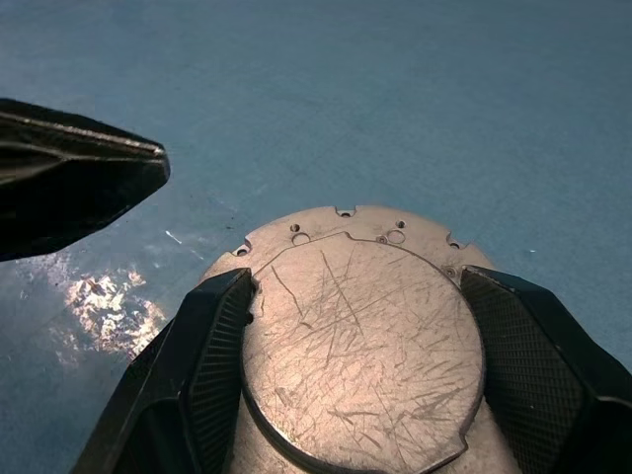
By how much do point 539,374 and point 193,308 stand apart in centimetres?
6.6

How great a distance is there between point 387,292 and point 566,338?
0.038m

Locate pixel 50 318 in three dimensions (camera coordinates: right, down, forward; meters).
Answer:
(-0.096, 0.031, 0.142)

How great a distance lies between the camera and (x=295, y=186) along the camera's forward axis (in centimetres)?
18.0

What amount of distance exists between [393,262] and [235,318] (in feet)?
0.137

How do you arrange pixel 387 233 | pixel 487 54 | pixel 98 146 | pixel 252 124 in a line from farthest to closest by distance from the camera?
1. pixel 487 54
2. pixel 252 124
3. pixel 387 233
4. pixel 98 146

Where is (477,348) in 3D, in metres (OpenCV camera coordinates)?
(0.036, 0.024, 0.084)

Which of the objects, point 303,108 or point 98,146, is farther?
point 303,108

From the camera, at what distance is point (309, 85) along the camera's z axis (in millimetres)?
232

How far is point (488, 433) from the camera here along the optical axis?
77 millimetres

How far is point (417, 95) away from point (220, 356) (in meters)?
0.193

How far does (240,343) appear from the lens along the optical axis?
0.089 metres

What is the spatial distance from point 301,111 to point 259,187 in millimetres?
61

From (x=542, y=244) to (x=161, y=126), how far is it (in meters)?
0.194

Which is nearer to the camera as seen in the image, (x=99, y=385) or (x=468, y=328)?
(x=468, y=328)

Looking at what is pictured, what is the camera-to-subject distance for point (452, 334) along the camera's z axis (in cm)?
8.6

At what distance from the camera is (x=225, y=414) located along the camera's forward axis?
0.077 metres

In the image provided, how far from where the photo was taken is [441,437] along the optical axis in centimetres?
7.4

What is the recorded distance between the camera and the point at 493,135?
0.644ft

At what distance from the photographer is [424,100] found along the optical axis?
0.713ft

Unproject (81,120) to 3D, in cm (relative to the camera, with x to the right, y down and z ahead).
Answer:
(-4.2, -2.1, 7.1)

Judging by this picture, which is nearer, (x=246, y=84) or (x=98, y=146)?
(x=98, y=146)

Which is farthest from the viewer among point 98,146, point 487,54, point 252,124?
point 487,54
